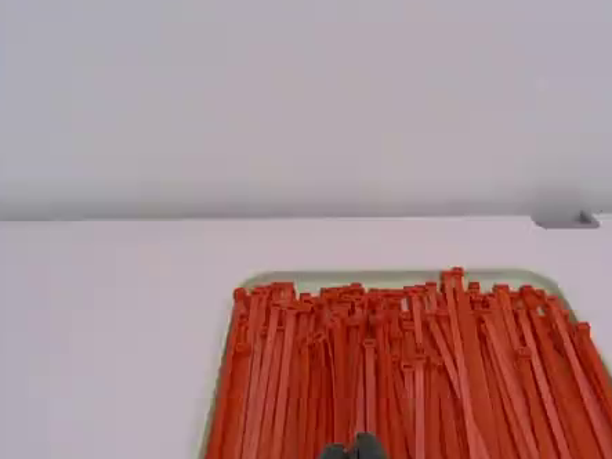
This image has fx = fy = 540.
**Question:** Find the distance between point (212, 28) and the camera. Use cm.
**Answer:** 51.2 centimetres

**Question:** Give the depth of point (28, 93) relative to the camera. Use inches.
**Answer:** 21.4 inches

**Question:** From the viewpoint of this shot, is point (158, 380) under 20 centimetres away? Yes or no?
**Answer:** no

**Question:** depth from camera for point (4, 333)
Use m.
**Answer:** 0.415 metres

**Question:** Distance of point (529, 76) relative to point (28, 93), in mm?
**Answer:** 483 millimetres

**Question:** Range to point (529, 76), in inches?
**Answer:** 20.5 inches

